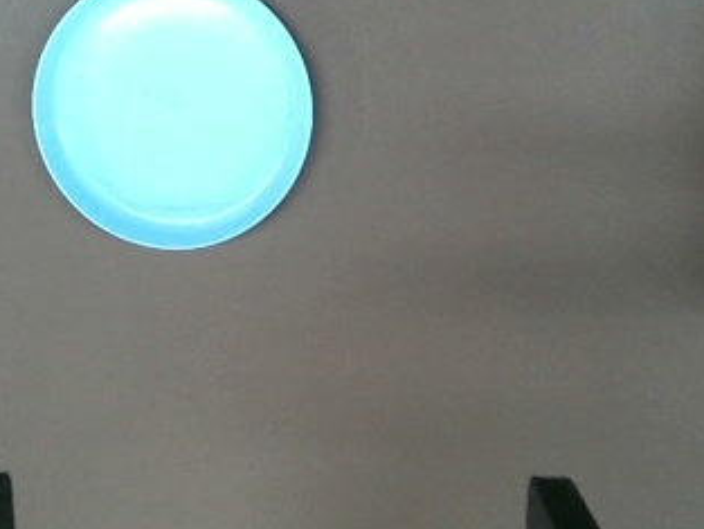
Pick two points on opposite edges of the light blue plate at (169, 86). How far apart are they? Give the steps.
Physical size ≈ 18.5 cm
Edges: (34, 109), (311, 109)
Apparent size = 311 - 34 = 277 px
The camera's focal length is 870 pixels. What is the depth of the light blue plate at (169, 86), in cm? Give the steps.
Depth = focal length × physical size / apparent size = 870 × 18.5 / 277 = 58.1 cm
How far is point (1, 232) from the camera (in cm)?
61.1
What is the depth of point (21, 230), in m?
0.611
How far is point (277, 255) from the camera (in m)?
0.612
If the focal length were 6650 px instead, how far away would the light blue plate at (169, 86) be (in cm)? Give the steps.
Depth = focal length × physical size / apparent size = 6650 × 18.5 / 277 = 444.1 cm
